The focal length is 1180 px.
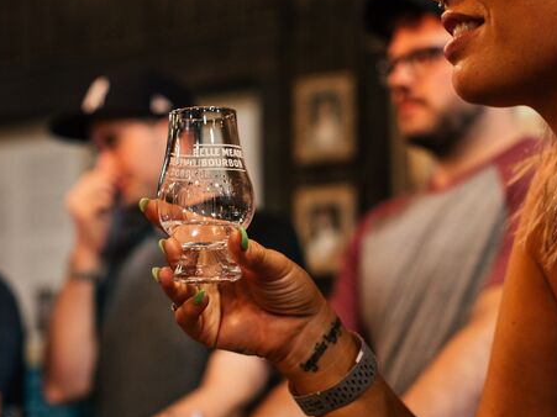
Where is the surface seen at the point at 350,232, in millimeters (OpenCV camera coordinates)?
(250, 84, 4120)

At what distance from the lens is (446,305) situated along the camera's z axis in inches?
90.8

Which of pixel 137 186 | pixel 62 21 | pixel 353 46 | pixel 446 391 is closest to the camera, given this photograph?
pixel 446 391

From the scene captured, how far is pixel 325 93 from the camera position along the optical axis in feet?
13.8

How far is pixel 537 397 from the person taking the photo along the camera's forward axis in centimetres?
141

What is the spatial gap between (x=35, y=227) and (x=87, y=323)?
7.78 ft

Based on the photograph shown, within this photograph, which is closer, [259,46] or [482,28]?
[482,28]

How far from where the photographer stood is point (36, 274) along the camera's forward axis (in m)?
5.13

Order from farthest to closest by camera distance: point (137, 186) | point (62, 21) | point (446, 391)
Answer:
point (62, 21) > point (137, 186) > point (446, 391)

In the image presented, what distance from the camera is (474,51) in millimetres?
1230

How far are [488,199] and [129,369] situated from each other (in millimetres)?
872

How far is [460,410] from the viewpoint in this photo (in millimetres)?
2089

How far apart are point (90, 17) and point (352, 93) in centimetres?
142

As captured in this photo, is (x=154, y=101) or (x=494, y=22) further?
(x=154, y=101)

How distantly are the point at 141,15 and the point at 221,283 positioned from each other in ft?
12.2

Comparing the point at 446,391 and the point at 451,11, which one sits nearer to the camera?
the point at 451,11

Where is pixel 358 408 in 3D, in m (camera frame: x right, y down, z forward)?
(0.09, 0.23, 1.33)

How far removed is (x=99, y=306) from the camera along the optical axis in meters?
2.91

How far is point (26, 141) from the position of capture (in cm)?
523

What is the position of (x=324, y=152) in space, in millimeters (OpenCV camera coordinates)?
(164, -201, 4214)

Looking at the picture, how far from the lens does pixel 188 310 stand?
1194 millimetres

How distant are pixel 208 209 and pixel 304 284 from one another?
0.14m

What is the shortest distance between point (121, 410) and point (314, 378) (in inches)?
54.5
